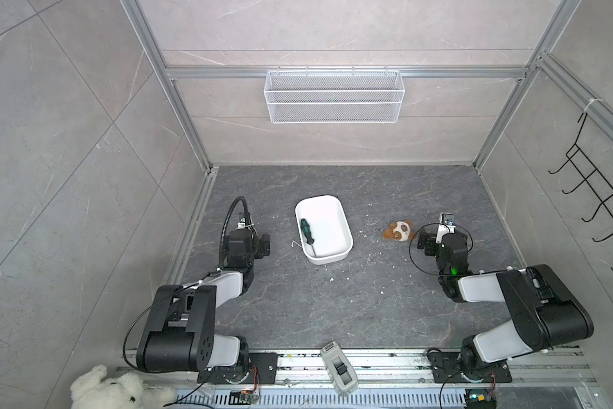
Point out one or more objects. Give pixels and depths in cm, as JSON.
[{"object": "white wire mesh basket", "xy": [288, 99], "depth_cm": 90.0}, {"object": "grey handheld controller", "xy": [338, 365], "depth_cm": 72.0}, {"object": "black wire hook rack", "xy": [577, 155], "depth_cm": 77.8}]
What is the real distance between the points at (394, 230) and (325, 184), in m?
0.34
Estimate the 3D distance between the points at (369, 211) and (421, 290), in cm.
32.7
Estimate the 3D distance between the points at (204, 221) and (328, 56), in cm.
72.2
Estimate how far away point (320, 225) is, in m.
1.03
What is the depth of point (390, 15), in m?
0.81
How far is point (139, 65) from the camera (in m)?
0.84
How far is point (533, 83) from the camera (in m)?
0.95
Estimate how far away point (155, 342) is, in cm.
43.2
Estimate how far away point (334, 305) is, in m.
0.86
